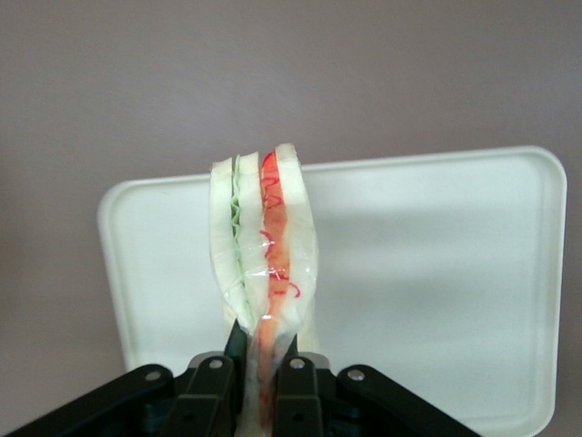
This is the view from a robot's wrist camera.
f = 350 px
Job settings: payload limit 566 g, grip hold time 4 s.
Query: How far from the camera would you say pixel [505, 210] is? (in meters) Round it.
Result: 0.29 m
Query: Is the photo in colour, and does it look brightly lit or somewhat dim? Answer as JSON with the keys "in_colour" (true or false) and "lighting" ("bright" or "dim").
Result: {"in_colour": true, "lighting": "dim"}
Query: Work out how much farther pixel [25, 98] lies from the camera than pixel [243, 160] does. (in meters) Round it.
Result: 0.11 m
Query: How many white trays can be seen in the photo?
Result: One tray
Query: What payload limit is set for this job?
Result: The payload limit for this job is 566 g.
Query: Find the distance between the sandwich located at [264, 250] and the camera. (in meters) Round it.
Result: 0.15 m
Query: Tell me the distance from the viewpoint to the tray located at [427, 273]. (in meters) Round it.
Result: 0.30 m
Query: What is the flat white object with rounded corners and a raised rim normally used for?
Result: It is normally used for holding, carrying or serving items such as food.
